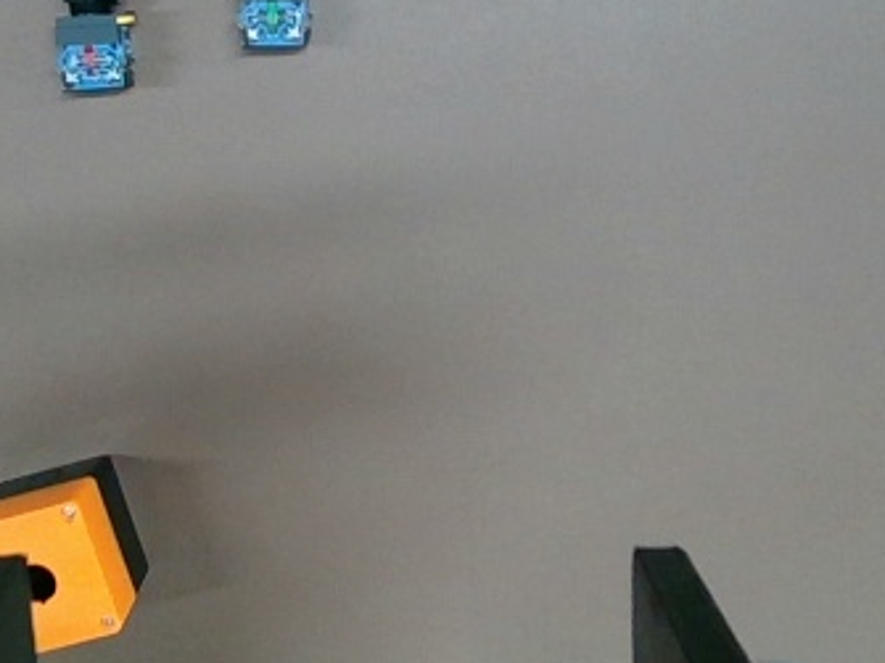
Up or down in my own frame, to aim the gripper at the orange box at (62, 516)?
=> Down.
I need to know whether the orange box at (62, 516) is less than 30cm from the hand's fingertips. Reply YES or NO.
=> NO.
